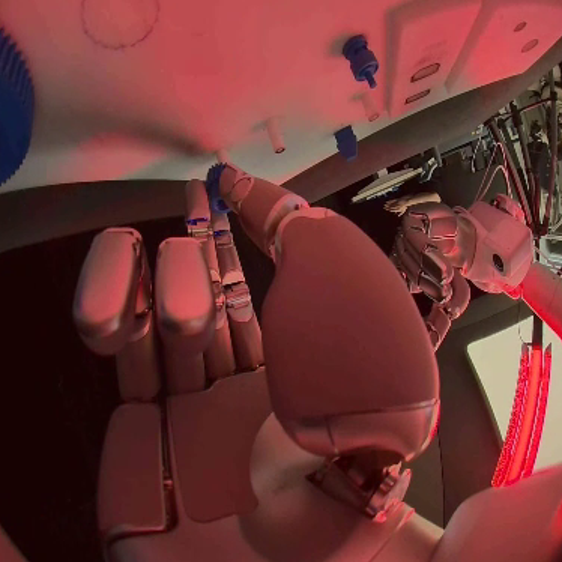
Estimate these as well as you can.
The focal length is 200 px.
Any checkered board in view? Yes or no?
No
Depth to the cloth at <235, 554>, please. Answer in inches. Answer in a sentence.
I don't see the cloth anywhere in the frame.
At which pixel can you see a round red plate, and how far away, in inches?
I can't see the round red plate here.
